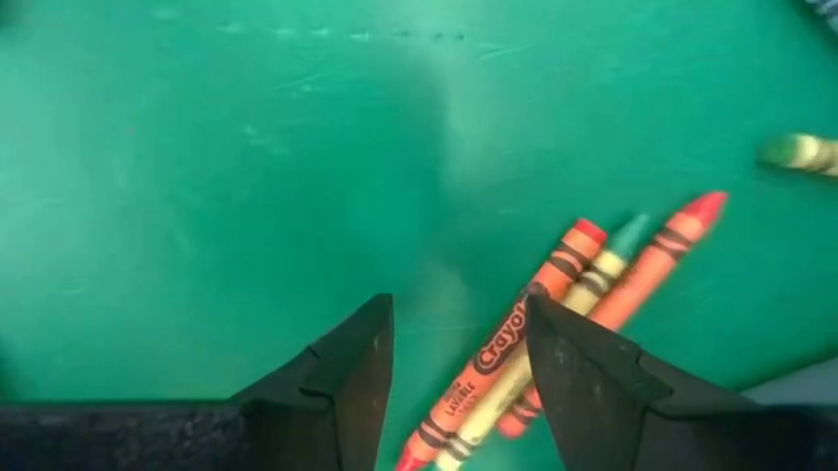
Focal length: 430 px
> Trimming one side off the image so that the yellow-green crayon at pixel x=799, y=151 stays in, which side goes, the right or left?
left
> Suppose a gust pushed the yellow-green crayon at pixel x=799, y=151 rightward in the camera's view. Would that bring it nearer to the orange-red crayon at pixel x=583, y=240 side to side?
no
